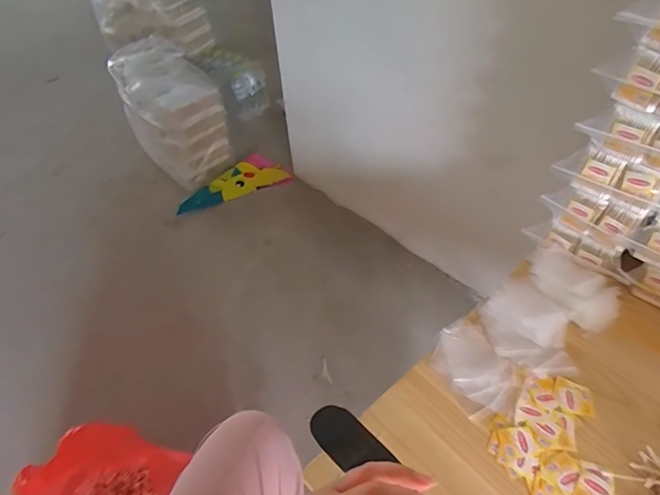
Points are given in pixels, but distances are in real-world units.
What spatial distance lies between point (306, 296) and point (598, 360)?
99.3cm

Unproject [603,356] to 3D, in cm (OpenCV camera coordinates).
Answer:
(41.5, 16.6, 69.6)

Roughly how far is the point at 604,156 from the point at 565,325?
26.0cm

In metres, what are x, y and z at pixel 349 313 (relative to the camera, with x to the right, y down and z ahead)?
(0.061, 0.213, 1.488)

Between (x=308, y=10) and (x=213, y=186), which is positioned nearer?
(x=308, y=10)

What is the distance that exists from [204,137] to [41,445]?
1.08 metres

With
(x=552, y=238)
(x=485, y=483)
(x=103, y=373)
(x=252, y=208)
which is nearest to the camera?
(x=485, y=483)

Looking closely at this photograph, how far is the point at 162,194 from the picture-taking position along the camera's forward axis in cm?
170.9

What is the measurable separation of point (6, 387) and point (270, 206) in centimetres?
95.6

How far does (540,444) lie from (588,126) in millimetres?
453

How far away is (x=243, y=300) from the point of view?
1562 millimetres

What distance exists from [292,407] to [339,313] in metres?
0.39

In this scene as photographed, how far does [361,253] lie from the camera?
1.61 meters

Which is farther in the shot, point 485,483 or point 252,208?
point 252,208

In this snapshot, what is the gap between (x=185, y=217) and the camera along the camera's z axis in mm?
1691

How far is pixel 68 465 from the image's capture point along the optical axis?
30.13 inches

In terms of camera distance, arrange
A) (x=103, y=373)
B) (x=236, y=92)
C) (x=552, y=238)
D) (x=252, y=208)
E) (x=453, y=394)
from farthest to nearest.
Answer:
(x=236, y=92), (x=252, y=208), (x=103, y=373), (x=552, y=238), (x=453, y=394)

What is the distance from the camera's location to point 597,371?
682mm

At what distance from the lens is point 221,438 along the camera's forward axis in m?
0.65

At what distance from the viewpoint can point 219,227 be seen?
1653 millimetres

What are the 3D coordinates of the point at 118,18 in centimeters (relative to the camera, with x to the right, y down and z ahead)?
(-100.7, -109.2, 219.7)

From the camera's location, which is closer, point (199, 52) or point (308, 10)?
point (308, 10)

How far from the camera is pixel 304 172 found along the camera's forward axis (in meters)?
1.74
